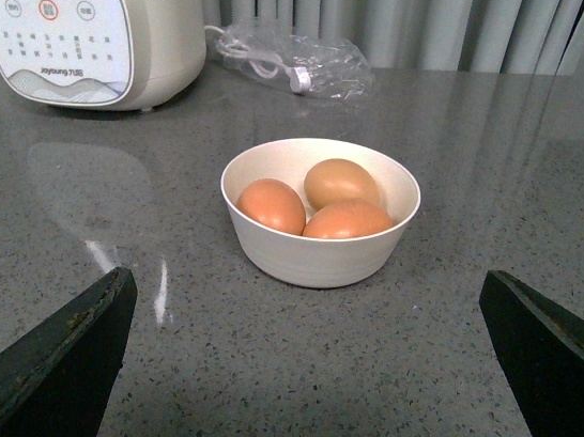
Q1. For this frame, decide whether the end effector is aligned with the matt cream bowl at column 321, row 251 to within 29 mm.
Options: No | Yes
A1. No

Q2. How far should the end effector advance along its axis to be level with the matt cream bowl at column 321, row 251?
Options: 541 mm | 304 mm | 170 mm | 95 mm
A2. 95 mm

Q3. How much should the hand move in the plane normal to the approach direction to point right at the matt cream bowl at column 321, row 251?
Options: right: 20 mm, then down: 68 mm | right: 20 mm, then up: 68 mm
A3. right: 20 mm, then down: 68 mm

